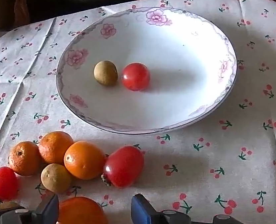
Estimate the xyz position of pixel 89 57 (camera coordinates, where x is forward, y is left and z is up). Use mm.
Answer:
(279, 54, 64)

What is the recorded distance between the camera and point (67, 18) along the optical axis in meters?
0.364

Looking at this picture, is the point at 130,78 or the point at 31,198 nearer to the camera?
the point at 31,198

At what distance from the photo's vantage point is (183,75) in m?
0.253

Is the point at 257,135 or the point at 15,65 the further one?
the point at 15,65

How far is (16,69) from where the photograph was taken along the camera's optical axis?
314 mm

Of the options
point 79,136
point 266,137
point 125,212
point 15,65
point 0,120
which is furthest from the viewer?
point 15,65

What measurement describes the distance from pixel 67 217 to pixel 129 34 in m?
0.227

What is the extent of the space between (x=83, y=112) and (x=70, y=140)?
1.05 inches

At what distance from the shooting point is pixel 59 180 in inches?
7.43

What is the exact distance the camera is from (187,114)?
211mm

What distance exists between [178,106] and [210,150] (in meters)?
0.050

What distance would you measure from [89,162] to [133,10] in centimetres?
20.0

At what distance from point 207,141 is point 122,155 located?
0.078 m

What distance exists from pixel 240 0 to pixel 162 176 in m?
0.258

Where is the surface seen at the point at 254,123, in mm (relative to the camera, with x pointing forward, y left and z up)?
(216, -110, -8)

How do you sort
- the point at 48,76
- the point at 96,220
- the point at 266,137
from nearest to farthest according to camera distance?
the point at 96,220 < the point at 266,137 < the point at 48,76

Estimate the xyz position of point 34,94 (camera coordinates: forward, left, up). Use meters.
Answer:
(0.279, 0.122, 0.023)

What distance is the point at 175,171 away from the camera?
200mm

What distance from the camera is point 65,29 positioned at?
13.86 inches

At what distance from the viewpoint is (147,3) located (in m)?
0.334

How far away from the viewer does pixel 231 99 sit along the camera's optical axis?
0.235 meters
